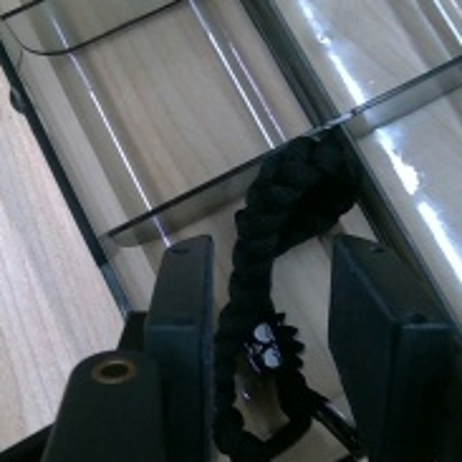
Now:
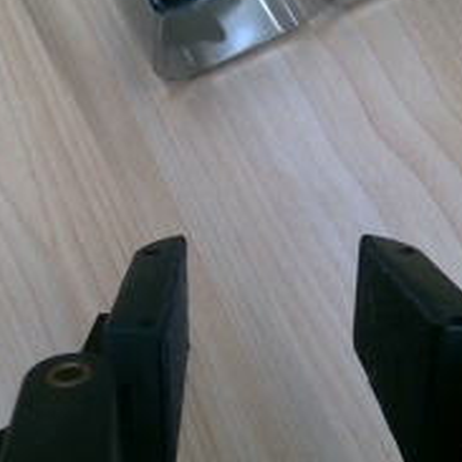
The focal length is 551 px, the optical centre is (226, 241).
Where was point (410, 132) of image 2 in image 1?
out of view
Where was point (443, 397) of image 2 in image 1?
on the gripper
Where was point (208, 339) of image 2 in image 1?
out of view
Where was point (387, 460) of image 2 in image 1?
out of view
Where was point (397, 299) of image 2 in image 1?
on the gripper
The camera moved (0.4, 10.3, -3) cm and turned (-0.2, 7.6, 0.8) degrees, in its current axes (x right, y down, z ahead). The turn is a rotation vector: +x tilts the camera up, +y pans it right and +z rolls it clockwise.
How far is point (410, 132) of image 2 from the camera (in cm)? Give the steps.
Same point in image 1: out of view, so can't triangulate
Depth ≈ 18.5 cm
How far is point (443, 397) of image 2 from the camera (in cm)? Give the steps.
Same point in image 1: it moves with the camera, so can't triangulate
Depth ≈ 7.3 cm
